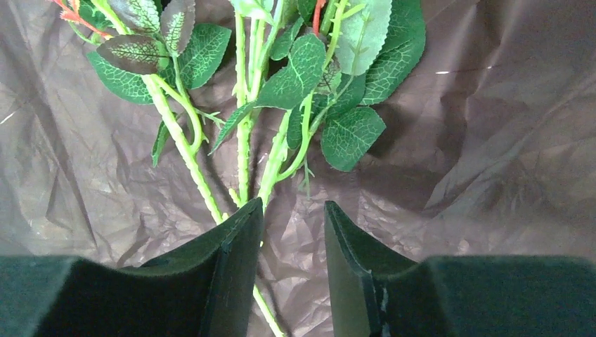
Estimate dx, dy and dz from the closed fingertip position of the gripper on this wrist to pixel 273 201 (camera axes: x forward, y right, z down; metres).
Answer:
(0.037, -0.013, 0.002)

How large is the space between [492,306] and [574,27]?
143 millimetres

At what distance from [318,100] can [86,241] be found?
0.200 metres

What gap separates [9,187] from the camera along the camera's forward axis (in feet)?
0.662

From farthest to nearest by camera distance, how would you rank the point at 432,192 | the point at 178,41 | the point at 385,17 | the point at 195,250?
the point at 432,192 > the point at 178,41 > the point at 385,17 > the point at 195,250

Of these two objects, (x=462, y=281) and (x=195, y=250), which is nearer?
(x=462, y=281)

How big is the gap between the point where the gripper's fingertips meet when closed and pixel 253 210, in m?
0.030

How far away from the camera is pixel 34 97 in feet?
0.619

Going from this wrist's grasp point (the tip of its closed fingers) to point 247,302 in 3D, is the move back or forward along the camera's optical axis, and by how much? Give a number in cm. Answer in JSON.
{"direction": "back", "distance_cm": 4.0}

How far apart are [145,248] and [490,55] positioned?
0.794ft

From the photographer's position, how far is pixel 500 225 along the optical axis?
15.8cm

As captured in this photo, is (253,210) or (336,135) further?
(336,135)

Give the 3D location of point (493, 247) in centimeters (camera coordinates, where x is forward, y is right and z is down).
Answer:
(16.4, 10.3, 4.4)

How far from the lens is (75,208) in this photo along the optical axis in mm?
210

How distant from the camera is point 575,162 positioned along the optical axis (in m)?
0.137

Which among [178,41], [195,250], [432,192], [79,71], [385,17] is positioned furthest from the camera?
[79,71]

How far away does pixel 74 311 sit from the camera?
1.28 inches

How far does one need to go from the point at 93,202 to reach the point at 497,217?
25.3cm

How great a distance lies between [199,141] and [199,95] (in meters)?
0.025

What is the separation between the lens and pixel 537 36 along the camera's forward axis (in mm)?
124

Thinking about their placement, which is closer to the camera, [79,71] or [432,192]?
[432,192]

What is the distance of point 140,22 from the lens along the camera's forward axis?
0.140 meters

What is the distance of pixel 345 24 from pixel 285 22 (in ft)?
0.080

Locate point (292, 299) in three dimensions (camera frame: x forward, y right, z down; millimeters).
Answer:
(211, -8, 92)

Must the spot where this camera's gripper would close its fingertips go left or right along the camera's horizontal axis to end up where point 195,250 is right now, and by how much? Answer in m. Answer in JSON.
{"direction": "left", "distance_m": 0.024}

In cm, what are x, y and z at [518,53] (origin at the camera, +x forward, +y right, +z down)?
(12.8, 9.1, -4.8)

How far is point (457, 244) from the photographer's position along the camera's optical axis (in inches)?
6.63
